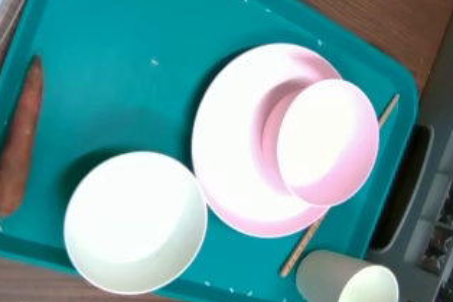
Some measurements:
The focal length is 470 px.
Express, in the camera's frame, the shift needed to bring the chopstick seen at (393, 104) to the location of the white bowl seen at (136, 220): left/right, up/down, forward/back. (in cm) left by 27 cm, down by 12 cm, back by 12 cm
If the camera stays put, does the teal tray seen at (149, 9) need to go right or left to end up horizontally centred? right
width of the white bowl seen at (136, 220) more than 6 cm? Write 1 for yes and 0 for no. 1
is the chopstick seen at (393, 104) down or up from the teal tray seen at (149, 9) in the photo? one word answer down
